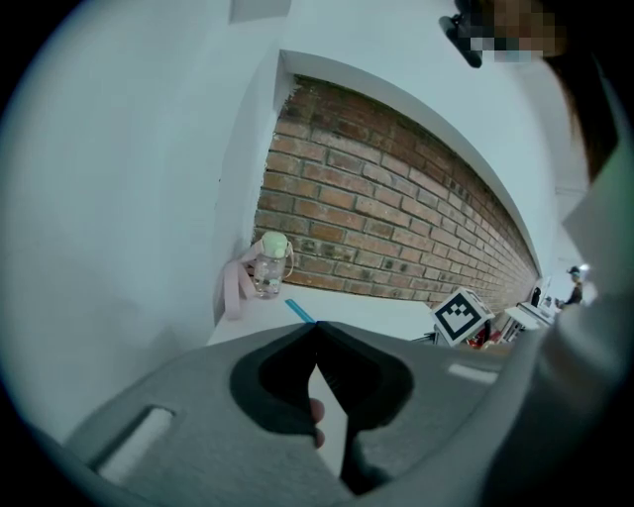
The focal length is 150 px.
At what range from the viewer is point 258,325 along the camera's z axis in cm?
31.2

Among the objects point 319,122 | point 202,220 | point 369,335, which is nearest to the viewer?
point 369,335

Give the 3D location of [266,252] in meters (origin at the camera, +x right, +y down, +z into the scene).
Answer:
(-0.122, -0.001, 0.360)

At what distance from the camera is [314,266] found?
1.698 ft

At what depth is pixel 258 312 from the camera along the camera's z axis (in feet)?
1.148

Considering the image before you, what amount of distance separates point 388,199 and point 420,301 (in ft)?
1.773

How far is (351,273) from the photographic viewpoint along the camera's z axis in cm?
54.4

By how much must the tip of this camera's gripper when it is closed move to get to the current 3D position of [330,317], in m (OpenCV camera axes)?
(0.032, 0.135, 0.301)

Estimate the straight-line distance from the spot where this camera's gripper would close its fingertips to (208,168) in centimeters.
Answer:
27.8

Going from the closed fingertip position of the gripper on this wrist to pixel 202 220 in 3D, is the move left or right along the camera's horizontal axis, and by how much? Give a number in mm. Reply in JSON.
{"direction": "left", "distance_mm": 203}

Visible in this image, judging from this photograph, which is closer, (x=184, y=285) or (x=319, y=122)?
(x=184, y=285)

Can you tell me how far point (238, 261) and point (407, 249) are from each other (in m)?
0.601

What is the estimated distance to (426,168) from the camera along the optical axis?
45.7 cm

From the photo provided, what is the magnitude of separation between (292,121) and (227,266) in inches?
18.24

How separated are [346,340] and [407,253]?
1.948 feet

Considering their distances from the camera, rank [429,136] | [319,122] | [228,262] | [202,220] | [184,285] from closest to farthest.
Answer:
[184,285] → [202,220] → [228,262] → [319,122] → [429,136]

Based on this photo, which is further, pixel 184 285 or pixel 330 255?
pixel 330 255

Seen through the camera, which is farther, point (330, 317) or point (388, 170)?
point (388, 170)

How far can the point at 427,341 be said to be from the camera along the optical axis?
0.596 feet

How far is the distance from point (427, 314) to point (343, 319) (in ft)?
1.426

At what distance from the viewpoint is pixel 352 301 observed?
522mm

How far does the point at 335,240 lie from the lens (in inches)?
19.61

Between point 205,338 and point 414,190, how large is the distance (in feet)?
2.532

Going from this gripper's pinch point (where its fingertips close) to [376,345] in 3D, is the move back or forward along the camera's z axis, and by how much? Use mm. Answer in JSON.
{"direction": "back", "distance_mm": 42}

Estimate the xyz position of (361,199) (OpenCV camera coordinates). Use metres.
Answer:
(0.148, -0.175, 0.468)

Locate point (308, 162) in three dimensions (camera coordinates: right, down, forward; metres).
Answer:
(-0.024, -0.273, 0.415)

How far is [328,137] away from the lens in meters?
0.396
